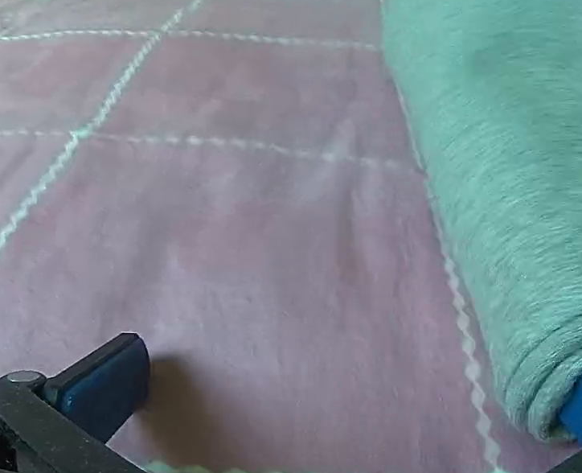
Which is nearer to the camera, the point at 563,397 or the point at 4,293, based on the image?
the point at 563,397

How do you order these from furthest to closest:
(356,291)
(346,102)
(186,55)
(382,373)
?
(186,55), (346,102), (356,291), (382,373)

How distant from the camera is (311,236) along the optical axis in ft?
0.659

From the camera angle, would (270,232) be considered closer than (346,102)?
Yes

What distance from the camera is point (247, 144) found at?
24.9cm

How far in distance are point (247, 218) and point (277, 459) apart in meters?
0.094

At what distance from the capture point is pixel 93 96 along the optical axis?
29.2 cm

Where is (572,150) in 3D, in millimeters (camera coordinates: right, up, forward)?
(75, 23, 148)

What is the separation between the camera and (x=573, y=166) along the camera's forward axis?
14.4 cm

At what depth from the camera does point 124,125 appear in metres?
0.263

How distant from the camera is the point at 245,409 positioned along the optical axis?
0.144 m

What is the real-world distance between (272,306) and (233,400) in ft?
0.116

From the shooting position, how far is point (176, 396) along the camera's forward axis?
14.6 cm

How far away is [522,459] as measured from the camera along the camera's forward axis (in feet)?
0.434

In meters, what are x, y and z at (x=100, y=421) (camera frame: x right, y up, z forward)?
(-0.038, -0.036, 0.112)

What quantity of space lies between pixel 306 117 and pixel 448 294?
12.4cm

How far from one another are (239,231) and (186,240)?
1.8cm
